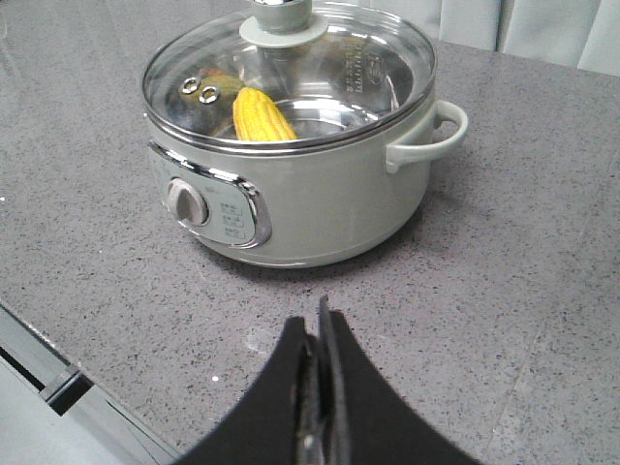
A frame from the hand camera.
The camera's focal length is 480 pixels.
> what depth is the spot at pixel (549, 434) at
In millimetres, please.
304 mm
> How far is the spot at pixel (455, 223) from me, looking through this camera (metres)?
0.443 m
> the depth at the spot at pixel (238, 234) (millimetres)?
358 mm
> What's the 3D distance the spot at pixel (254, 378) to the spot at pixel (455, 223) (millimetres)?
230 mm
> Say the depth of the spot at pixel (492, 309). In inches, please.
14.7 in
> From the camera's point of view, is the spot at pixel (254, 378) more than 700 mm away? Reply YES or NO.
NO
